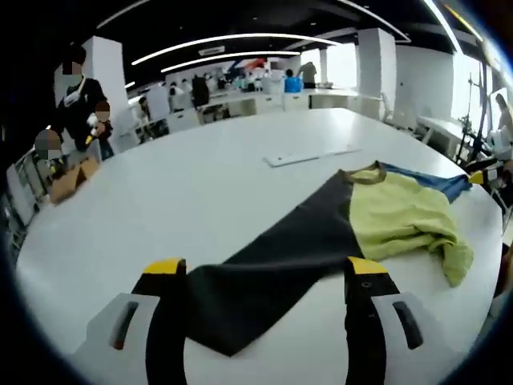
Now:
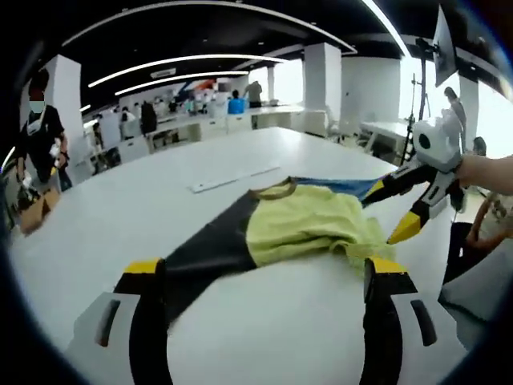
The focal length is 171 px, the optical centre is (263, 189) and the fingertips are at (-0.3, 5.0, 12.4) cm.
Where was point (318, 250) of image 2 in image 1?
[421, 249]
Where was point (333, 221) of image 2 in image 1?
[435, 217]
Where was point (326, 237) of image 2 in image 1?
[429, 235]
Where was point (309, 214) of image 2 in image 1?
[408, 206]
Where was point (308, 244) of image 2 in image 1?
[415, 240]
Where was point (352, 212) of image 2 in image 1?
[446, 209]
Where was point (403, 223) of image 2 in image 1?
out of view
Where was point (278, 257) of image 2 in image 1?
[386, 254]
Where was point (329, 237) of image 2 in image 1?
[432, 234]
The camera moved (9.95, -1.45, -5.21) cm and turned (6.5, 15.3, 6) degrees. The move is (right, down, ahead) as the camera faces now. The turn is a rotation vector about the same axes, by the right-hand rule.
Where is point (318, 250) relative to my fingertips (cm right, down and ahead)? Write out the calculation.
In image 1: (421, 249)
Lens distortion: too large to triangulate
Depth by eye ≈ 26.1 cm
Right of the camera ≈ 9.3 cm
Down from the camera ≈ 10.3 cm
Offset = (right, down, depth) - fingertips = (9.3, 10.3, 26.1) - (-0.3, 5.0, 12.4) = (9.6, 5.3, 13.7) cm
Between the fingers? no
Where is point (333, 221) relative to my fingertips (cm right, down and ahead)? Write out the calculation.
In image 1: (435, 217)
Lens distortion: too large to triangulate
Depth by eye ≈ 26.0 cm
Right of the camera ≈ 11.6 cm
Down from the camera ≈ 5.4 cm
Offset = (right, down, depth) - fingertips = (11.6, 5.4, 26.0) - (-0.3, 5.0, 12.4) = (11.9, 0.4, 13.6) cm
Between the fingers? no
